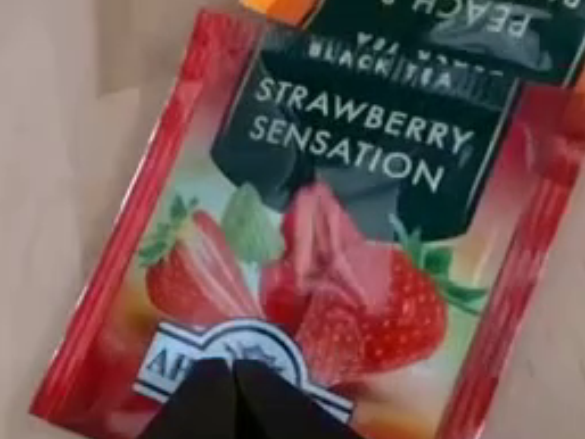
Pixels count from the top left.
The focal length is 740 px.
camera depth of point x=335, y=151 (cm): 11.3
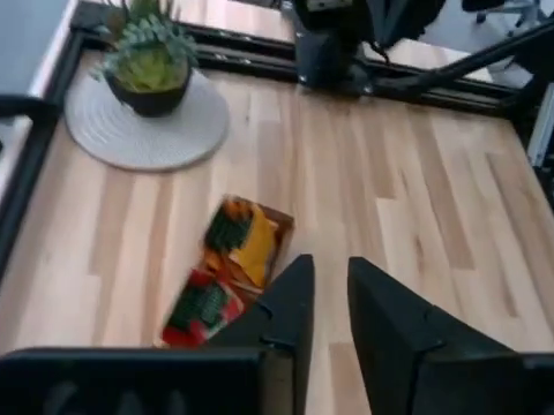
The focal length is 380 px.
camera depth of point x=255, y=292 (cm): 36.8
